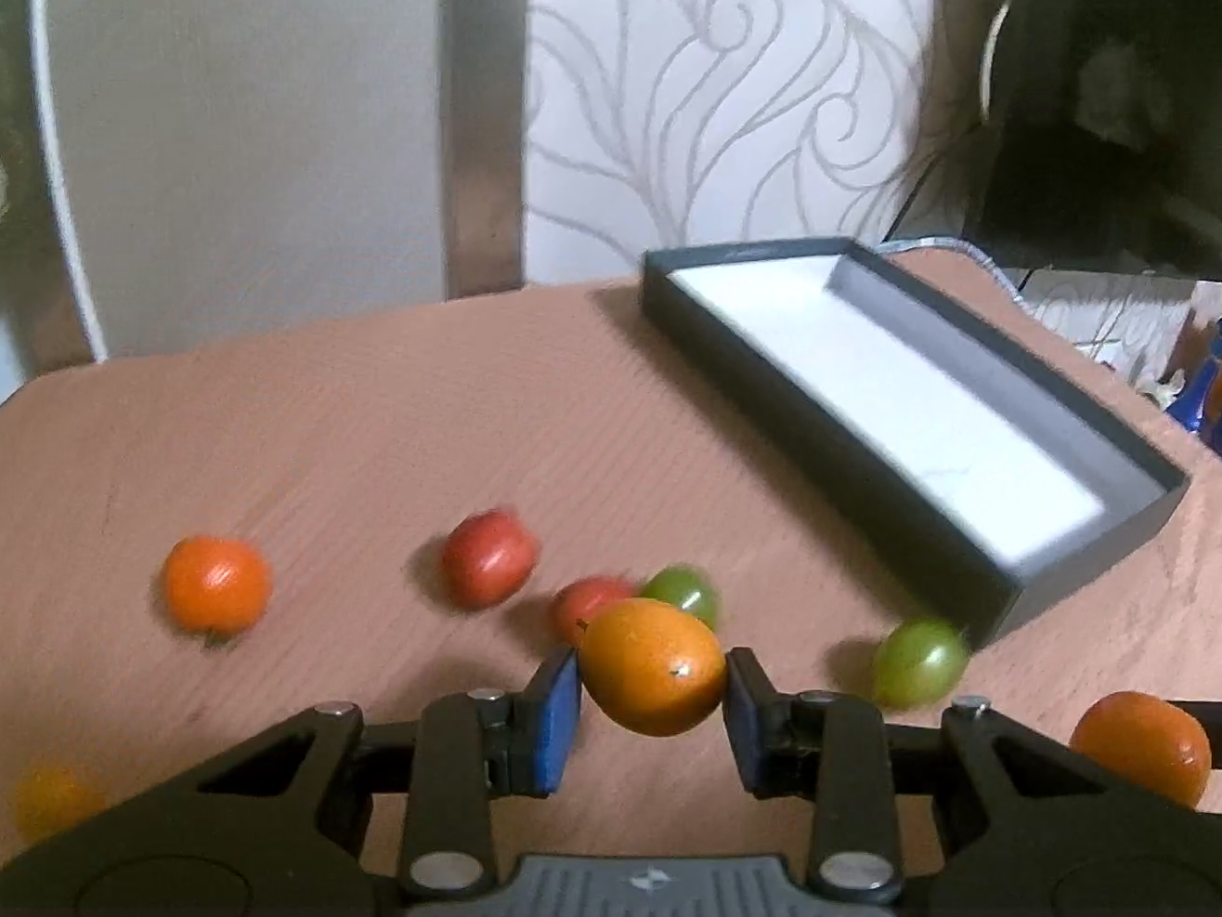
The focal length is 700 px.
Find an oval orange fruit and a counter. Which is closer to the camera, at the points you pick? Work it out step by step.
Oval orange fruit: at (650, 678), depth ≈ 13.9 cm
Counter: at (328, 440), depth ≈ 31.4 cm
Depths: 13.9 < 31.4
Closer: oval orange fruit
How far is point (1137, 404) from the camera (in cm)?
44.1
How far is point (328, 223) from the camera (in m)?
0.412
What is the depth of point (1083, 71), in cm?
52.2
